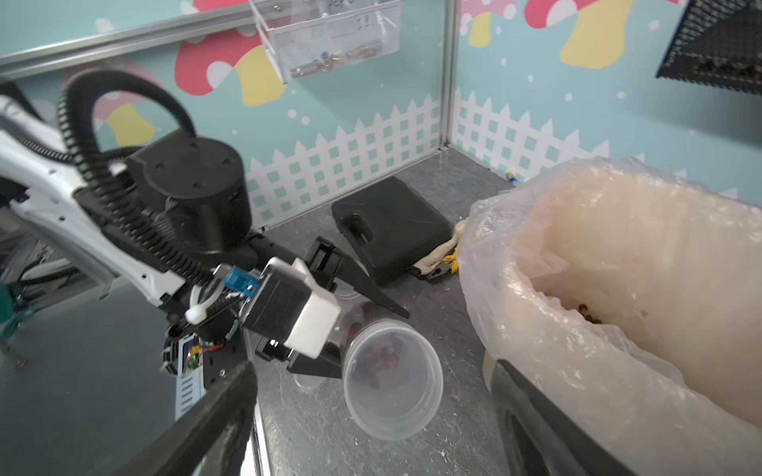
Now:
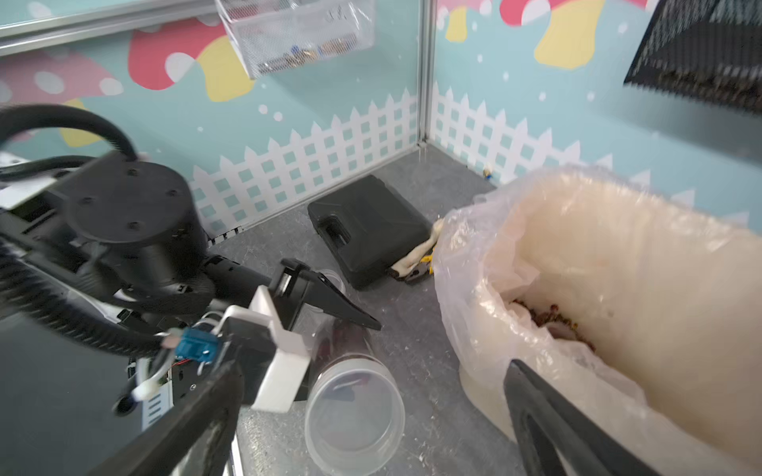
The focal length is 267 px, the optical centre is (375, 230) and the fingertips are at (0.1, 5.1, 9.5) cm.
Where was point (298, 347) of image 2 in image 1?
[331, 298]
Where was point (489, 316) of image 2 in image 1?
[517, 297]
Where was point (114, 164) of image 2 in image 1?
[179, 138]
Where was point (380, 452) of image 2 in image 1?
[416, 418]
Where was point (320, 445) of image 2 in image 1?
[357, 408]
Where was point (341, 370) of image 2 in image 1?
[377, 329]
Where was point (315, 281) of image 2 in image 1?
[347, 258]
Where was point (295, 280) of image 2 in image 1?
[330, 255]
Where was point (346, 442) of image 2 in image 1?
[382, 409]
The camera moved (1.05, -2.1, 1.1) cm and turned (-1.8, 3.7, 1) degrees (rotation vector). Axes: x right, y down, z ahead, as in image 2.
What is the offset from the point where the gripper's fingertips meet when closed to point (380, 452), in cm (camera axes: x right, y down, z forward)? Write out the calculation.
Same point in image 1: (416, 418)
Lens distortion: small
With the camera's turn undone = (416, 418) rotated by (1.8, -3.7, -1) degrees = (401, 404)
Parallax in y = 404 - 452 = -48 px
Pixels from centre = 404 - 230 = 174 px
Depth = (focal length · move down - pixels from centre · move ahead) / parallax = (267 · (-2.1) - 174 · 1.1) / (-48) = (-560.7 - 191.4) / (-48) = -752.1 / (-48) = 15.7 cm
Right of the camera ≈ 0.3 cm
Down from the camera ≈ 12.2 cm
From the fingertips = (right, down, depth) - fingertips = (0.3, 12.2, 15.7) - (0.1, 5.1, 9.5) = (0.2, 7.1, 6.2) cm
Is that point where the fingertips would close? no
